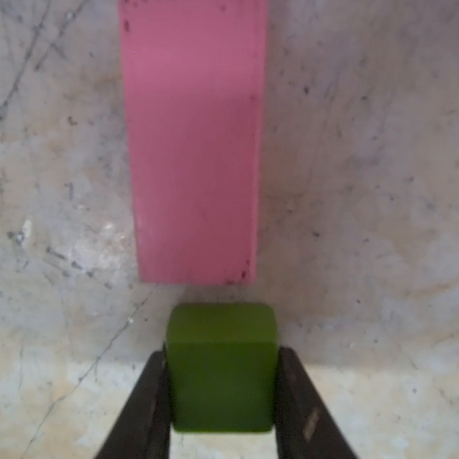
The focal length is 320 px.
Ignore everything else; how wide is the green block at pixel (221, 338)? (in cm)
2.9 centimetres.
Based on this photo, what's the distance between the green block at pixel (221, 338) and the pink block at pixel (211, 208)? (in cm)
3.4 centimetres.
